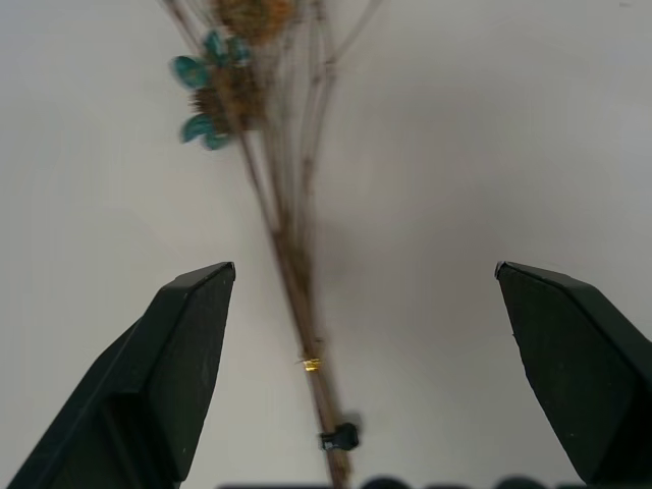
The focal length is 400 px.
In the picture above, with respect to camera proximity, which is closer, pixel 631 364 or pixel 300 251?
pixel 631 364

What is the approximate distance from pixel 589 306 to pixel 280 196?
139 mm

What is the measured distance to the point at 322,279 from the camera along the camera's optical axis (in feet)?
0.582

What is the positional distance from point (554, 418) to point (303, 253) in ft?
0.394

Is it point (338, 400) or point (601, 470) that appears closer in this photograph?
point (601, 470)

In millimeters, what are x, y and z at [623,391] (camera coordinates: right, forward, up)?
(47, 62, -23)

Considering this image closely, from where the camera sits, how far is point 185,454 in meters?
0.072

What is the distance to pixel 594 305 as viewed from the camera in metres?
0.073

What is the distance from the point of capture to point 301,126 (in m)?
0.192

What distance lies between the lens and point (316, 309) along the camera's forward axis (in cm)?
17.5

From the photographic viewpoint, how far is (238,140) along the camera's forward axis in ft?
0.633

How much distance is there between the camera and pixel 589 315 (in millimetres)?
70

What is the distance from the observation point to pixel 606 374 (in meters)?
0.066

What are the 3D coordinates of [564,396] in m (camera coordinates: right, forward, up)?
(0.046, 0.076, -0.029)

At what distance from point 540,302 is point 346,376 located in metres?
0.099

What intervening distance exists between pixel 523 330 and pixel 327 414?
0.098 metres
